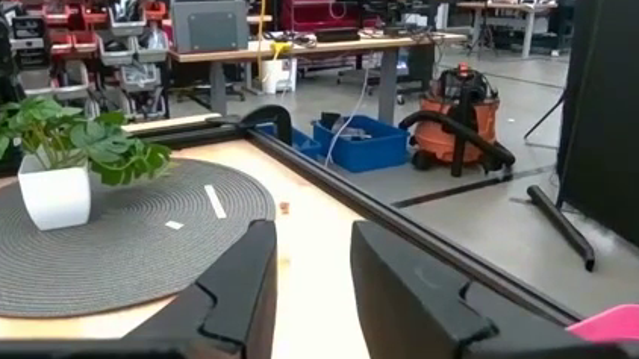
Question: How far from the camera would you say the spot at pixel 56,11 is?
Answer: 2.01 m, roughly.

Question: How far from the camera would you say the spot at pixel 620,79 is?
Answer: 1.85 m, roughly.

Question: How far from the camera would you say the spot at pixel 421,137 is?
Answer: 3.05 m, roughly.

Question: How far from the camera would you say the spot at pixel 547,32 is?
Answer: 5.24 m, roughly.

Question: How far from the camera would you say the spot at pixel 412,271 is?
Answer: 0.08 m, roughly.

